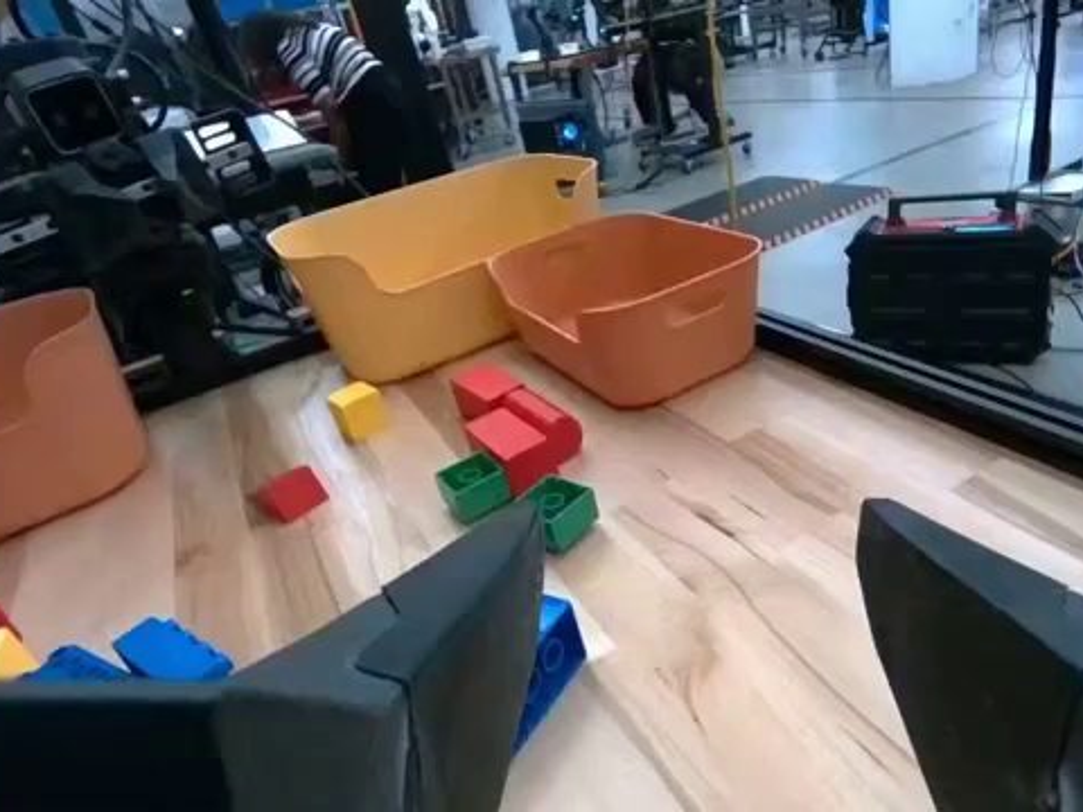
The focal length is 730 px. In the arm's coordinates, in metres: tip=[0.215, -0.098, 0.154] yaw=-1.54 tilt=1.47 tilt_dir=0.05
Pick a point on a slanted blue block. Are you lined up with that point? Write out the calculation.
Slanted blue block: pixel (560, 657)
Spot straight below the gripper: below the picture
Error right in the picture ≈ -0.067 m
Error up in the picture ≈ 0.128 m
Picture right, in the arm's axes = (cos(yaw), sin(yaw)) = (cos(-1.54), sin(-1.54)) = (0.031, -1.000)
Picture up, in the arm's axes = (-sin(yaw), cos(yaw)) = (1.000, 0.031)
Move = error right × picture right + error up × picture up = -0.067 × (0.031, -1.000) + 0.128 × (1.000, 0.031) = (0.126, 0.071) m
Target = tip + move = (0.215, -0.098) + (0.126, 0.071) = (0.341, -0.027) m
Distance to move = √(0.126² + 0.071²) = 0.145 m
Lined up (within 0.02 m)? 0.145 ≥ 0.02, so no
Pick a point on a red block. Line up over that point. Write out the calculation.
Red block: pixel (524, 402)
Spot straight below the gripper: below the picture
Error right in the picture ≈ -0.104 m
Error up in the picture ≈ 0.330 m
Picture right, in the arm's axes = (cos(yaw), sin(yaw)) = (cos(-1.54), sin(-1.54)) = (0.031, -1.000)
Picture up, in the arm's axes = (-sin(yaw), cos(yaw)) = (1.000, 0.031)
Move = error right × picture right + error up × picture up = -0.104 × (0.031, -1.000) + 0.330 × (1.000, 0.031) = (0.327, 0.114) m
Target = tip + move = (0.215, -0.098) + (0.327, 0.114) = (0.542, 0.016) m
Distance to move = √(0.327² + 0.114²) = 0.346 m
Lined up before the move (within 0.02 m)? 0.346 ≥ 0.02, so no
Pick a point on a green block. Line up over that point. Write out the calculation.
Green block: pixel (470, 481)
Spot straight below the gripper: below the picture
Error right in the picture ≈ -0.129 m
Error up in the picture ≈ 0.262 m
Picture right, in the arm's axes = (cos(yaw), sin(yaw)) = (cos(-1.54), sin(-1.54)) = (0.031, -1.000)
Picture up, in the arm's axes = (-sin(yaw), cos(yaw)) = (1.000, 0.031)
Move = error right × picture right + error up × picture up = -0.129 × (0.031, -1.000) + 0.262 × (1.000, 0.031) = (0.258, 0.137) m
Target = tip + move = (0.215, -0.098) + (0.258, 0.137) = (0.473, 0.039) m
Distance to move = √(0.258² + 0.137²) = 0.292 m
Lined up before the move (within 0.02 m)? 0.292 ≥ 0.02, so no
